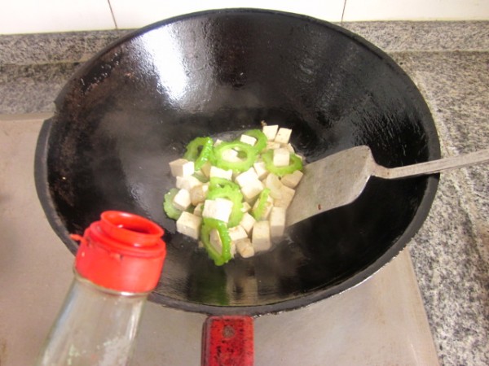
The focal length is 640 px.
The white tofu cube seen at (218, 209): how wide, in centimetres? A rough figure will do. 2 cm
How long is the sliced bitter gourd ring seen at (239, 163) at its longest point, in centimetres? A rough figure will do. 4 cm
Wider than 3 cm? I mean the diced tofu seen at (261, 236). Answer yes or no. No
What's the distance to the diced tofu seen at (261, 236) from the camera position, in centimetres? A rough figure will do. 52 cm
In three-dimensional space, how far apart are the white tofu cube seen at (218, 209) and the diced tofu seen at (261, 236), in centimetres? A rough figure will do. 4 cm
